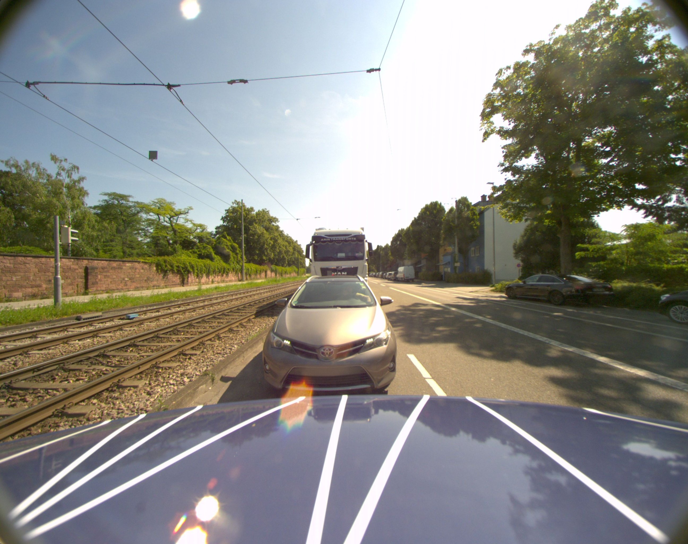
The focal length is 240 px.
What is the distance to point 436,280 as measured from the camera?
38.4 metres

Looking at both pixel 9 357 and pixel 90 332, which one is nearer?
pixel 9 357

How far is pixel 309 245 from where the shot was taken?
33.6ft

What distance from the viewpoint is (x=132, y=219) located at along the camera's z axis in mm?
57898

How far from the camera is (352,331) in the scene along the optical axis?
3.16m

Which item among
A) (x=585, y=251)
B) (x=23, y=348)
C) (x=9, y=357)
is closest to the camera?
(x=9, y=357)

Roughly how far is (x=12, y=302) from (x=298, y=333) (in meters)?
15.7

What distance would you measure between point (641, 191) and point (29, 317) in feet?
83.1

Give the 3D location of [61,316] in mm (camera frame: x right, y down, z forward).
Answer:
(-8803, 1293, 7508)

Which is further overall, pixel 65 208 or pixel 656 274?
pixel 65 208

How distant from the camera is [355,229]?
1215 centimetres

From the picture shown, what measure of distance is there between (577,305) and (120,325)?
755 inches

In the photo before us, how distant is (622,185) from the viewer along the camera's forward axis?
12.8 meters

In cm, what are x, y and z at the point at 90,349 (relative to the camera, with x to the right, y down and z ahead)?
(-563, 166, 533)

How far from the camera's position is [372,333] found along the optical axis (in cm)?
311

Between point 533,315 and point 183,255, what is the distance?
87.8ft

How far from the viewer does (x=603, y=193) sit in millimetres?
13017

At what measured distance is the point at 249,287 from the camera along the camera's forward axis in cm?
2230

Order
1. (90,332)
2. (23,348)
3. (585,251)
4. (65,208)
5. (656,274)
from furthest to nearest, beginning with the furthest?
(65,208), (585,251), (656,274), (90,332), (23,348)

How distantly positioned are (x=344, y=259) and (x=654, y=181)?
15.2 m

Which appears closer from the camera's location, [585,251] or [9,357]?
[9,357]

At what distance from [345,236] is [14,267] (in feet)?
47.8

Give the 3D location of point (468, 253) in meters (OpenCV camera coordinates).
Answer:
(17.92, -3.04, 35.24)
